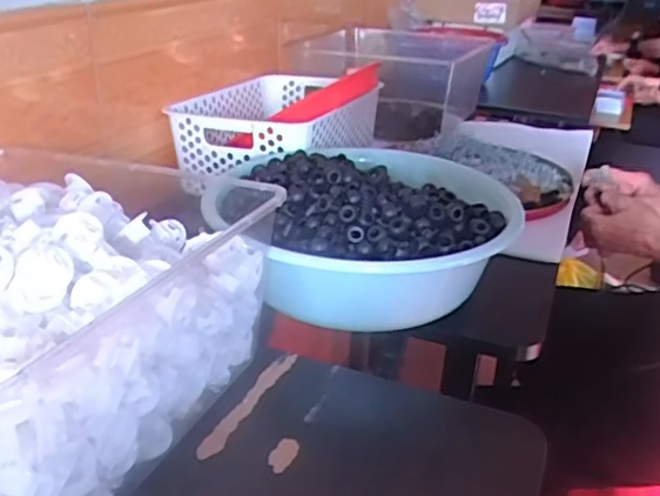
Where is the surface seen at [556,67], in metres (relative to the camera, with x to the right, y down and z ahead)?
(0.600, -0.479, 1.773)

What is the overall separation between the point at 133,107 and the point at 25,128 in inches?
6.65

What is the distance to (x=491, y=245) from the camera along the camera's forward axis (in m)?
0.569

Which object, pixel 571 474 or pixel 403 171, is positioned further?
pixel 571 474

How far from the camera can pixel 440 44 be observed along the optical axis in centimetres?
146.0

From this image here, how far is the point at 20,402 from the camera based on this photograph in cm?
32.5

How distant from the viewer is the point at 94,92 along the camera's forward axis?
73.8cm

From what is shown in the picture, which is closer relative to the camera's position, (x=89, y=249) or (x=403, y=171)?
(x=89, y=249)

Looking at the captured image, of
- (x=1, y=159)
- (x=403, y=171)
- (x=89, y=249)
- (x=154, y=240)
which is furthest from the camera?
(x=403, y=171)

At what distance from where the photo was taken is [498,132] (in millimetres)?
1262

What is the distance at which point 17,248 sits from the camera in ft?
1.445

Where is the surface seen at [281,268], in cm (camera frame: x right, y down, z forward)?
(-3.9, 1.7, 54.0)

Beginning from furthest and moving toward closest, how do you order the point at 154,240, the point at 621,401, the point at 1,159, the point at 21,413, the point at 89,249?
the point at 621,401 > the point at 1,159 > the point at 154,240 > the point at 89,249 > the point at 21,413

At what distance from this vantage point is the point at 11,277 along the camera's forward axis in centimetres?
42.0

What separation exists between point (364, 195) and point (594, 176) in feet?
1.477

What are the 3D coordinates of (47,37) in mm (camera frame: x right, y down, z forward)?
(-273, -204, 646)

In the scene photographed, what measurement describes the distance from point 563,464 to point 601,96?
1.714m

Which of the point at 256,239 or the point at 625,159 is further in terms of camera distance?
the point at 625,159

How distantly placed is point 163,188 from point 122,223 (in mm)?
60

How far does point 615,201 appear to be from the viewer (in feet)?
2.871

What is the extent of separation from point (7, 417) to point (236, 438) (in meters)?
0.190

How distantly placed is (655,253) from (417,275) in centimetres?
45.3

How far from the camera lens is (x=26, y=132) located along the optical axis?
644mm
